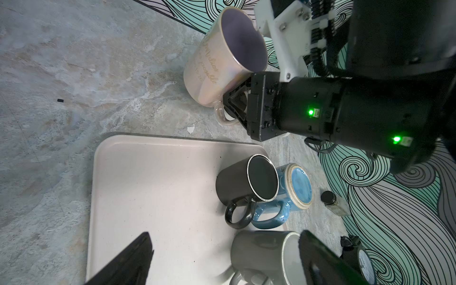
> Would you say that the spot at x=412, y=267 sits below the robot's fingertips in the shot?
Yes.
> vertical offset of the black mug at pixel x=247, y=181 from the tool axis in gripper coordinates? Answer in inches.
Down: 3.2 inches.
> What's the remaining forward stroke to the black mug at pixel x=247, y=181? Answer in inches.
~5.9 inches.
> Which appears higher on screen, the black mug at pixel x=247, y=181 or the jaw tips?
The black mug at pixel x=247, y=181.
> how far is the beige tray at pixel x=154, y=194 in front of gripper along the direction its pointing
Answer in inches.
~5.4 inches.
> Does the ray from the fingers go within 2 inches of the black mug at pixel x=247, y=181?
No.
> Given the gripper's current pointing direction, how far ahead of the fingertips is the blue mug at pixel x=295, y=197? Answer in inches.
~6.2 inches.
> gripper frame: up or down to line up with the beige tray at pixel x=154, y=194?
Down.
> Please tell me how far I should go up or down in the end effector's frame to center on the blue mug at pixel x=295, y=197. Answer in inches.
Down: 4.8 inches.
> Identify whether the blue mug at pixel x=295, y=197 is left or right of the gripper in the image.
Right.
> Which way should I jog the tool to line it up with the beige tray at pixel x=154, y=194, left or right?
Left.
